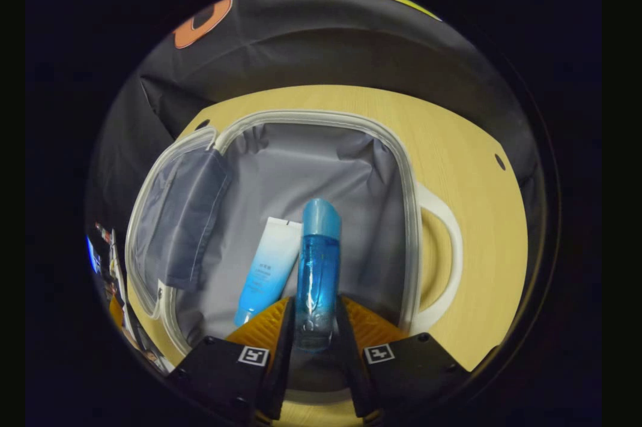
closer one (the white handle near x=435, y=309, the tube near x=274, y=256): the white handle
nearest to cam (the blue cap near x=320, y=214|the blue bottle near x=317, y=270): the blue bottle
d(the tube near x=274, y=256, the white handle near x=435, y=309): 7 inches
